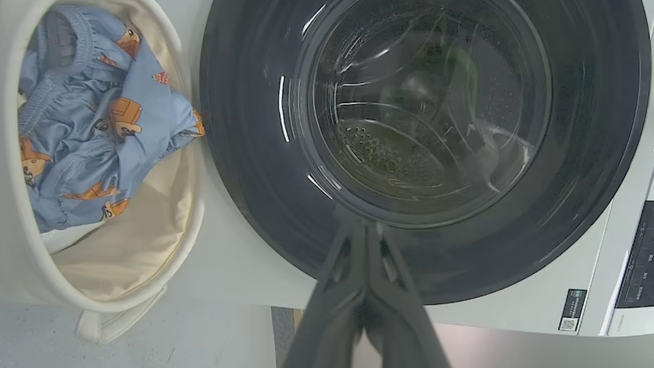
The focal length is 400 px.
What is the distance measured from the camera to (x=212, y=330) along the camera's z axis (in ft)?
3.590

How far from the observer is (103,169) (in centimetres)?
34.2

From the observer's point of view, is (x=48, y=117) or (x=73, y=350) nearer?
(x=48, y=117)

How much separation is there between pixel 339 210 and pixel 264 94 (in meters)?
0.168

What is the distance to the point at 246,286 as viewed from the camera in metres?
0.618

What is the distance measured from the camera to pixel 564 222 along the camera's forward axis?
0.419 meters

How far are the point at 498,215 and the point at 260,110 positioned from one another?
314mm

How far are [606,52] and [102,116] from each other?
1.573 ft

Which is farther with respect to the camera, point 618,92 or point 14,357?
point 14,357

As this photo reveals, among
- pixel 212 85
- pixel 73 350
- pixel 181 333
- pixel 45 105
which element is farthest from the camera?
pixel 181 333

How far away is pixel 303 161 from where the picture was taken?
515 millimetres

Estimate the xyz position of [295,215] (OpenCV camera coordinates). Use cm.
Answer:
(-3.7, 4.0, 51.0)

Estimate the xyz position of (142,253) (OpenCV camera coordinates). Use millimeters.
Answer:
(-200, 76, 460)

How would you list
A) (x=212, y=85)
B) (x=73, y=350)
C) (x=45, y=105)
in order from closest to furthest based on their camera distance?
1. (x=45, y=105)
2. (x=212, y=85)
3. (x=73, y=350)

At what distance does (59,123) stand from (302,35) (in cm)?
25.6

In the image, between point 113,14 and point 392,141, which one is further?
point 392,141

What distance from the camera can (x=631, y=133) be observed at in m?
0.377

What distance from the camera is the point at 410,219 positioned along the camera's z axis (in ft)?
1.611

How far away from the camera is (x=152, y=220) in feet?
1.647

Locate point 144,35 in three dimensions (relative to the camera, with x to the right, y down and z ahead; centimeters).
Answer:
(-17.3, -14.2, 40.1)

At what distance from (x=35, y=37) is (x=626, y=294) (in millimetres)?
697

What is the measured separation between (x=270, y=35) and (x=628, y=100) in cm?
39.6

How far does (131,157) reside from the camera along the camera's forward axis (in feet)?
1.152
